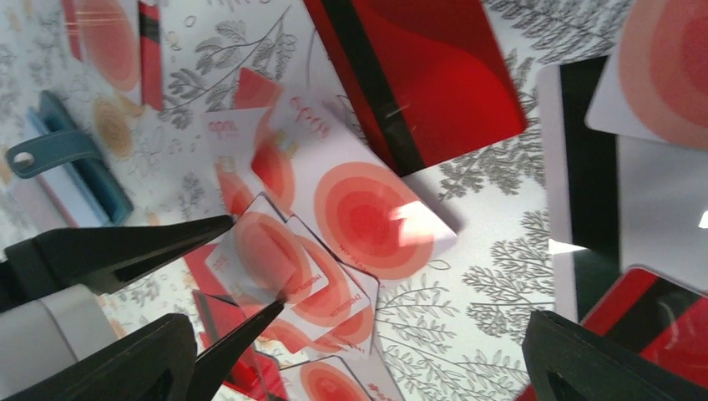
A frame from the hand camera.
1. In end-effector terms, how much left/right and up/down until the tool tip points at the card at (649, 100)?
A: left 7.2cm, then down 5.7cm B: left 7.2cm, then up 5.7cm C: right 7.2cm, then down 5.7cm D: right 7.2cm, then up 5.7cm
D: right 7.2cm, then up 5.7cm
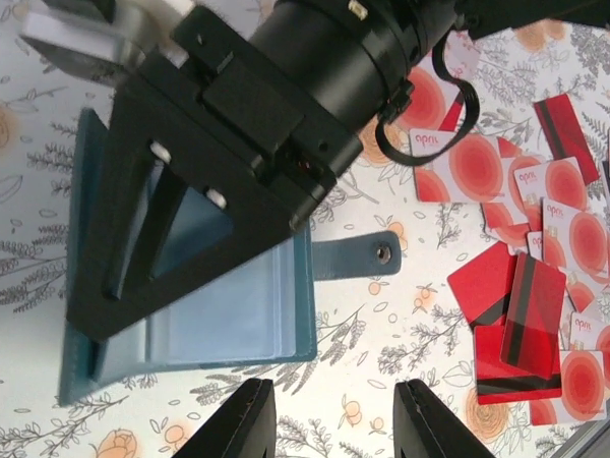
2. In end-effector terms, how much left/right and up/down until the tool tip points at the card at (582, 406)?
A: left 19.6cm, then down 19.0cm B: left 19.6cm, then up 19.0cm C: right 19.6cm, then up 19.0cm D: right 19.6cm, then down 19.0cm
D: right 19.6cm, then down 19.0cm
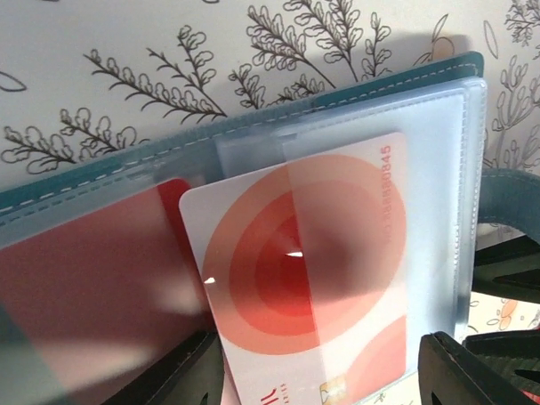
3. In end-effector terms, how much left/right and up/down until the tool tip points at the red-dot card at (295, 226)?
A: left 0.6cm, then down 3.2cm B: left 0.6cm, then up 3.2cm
B: left 0.6cm, then up 3.2cm
